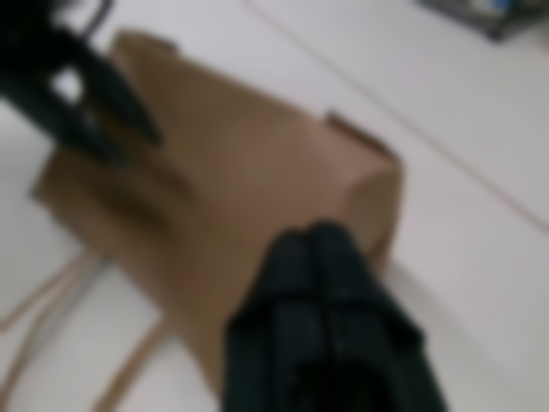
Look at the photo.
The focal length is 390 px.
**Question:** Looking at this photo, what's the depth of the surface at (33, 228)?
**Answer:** 241mm

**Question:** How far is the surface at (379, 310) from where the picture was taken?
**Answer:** 63mm

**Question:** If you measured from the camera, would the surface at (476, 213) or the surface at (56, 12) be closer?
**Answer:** the surface at (56, 12)

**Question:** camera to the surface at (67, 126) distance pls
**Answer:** 172mm

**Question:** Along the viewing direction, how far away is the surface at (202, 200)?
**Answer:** 194mm

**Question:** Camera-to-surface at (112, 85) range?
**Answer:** 187mm

